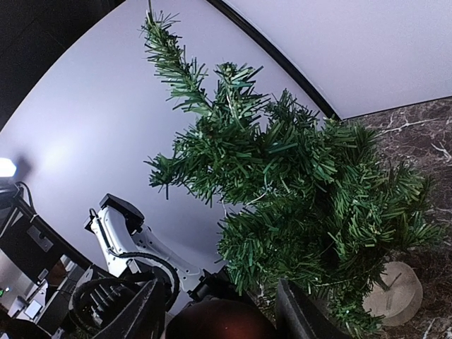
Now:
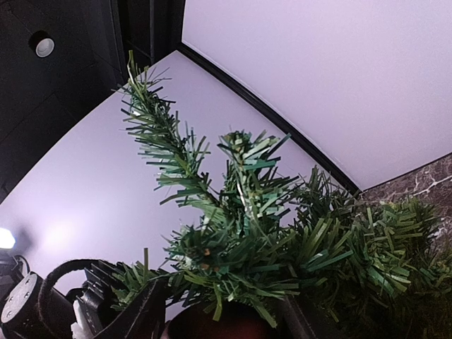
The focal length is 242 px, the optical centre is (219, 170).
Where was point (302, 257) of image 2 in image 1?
[265, 143]
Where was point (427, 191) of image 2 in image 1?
[399, 129]
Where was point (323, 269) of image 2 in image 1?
[279, 154]
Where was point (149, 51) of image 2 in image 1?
out of view
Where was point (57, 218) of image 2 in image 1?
[54, 141]
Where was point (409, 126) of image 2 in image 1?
[390, 68]
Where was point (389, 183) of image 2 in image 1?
[367, 116]
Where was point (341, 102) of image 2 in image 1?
[328, 35]
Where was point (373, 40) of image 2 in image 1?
out of view
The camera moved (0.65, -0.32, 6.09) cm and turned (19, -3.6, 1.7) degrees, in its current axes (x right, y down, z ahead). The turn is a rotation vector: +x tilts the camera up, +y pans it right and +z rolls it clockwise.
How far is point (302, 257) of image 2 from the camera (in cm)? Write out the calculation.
In image 1: (265, 143)
Lens distortion: too large to triangulate
Estimated depth ≈ 9.2 cm
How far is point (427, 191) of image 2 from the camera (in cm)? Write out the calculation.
In image 1: (399, 129)
Lens distortion: too large to triangulate
Estimated depth ≈ 45.1 cm
